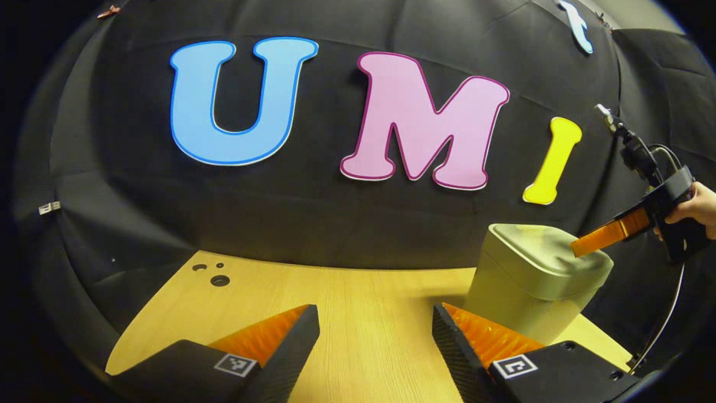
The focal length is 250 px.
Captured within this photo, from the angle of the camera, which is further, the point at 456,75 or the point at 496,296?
the point at 456,75

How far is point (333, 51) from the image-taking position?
0.398m

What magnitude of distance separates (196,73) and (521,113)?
752 mm

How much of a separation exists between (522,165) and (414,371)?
0.586 meters

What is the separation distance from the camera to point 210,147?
44.3 cm

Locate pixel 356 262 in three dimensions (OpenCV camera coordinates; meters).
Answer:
(-0.006, 0.181, 0.627)

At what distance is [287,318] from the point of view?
0.120 meters

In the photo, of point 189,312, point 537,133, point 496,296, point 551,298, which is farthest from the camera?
point 537,133

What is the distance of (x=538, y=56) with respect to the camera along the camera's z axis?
0.402 m

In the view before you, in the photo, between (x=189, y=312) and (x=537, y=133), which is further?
(x=537, y=133)

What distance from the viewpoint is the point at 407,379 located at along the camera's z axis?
31.3cm

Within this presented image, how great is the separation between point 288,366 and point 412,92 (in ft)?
1.670

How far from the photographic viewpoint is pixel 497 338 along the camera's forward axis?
8.5cm

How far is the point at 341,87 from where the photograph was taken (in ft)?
1.411

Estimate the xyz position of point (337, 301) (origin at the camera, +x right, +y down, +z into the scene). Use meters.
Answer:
(-0.051, 0.263, 0.528)

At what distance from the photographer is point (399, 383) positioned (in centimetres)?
30.4

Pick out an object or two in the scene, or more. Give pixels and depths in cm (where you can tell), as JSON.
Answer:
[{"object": "wooden table", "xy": [374, 378], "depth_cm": 31.6}, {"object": "cable", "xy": [665, 322]}, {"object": "pale green desktop bin", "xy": [536, 284], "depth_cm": 24.2}]

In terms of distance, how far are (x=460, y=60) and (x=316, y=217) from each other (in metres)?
0.521
